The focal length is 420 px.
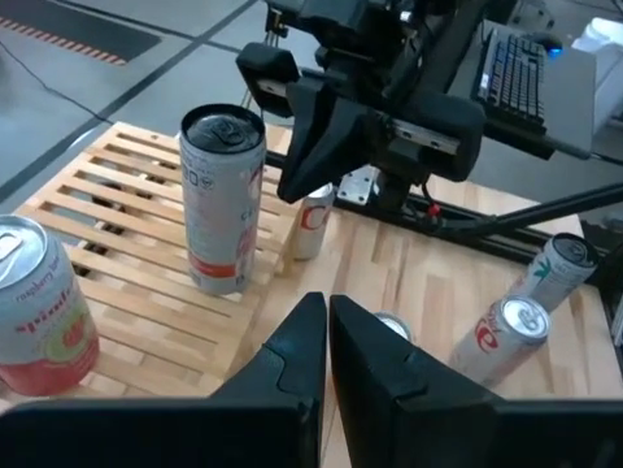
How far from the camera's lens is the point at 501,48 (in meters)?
1.060

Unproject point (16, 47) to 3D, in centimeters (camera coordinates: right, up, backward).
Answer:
(-183.7, 116.0, -250.3)

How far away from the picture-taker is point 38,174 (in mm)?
1832

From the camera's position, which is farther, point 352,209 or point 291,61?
point 352,209

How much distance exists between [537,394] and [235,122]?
507 mm

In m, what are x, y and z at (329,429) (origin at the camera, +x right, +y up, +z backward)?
(0.019, -0.216, -0.463)

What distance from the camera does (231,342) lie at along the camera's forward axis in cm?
33.4

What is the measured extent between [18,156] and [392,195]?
76.55 inches

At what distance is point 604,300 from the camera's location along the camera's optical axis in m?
0.668

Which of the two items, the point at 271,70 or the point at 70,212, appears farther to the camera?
the point at 70,212

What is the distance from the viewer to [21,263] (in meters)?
0.211

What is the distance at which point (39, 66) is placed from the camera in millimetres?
2407

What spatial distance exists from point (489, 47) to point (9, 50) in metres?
2.776

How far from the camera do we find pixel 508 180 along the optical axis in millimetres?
2366

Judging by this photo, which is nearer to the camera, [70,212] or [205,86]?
[70,212]

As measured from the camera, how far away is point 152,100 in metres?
2.365

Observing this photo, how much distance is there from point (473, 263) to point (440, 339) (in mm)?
168

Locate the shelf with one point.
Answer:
(118, 261)
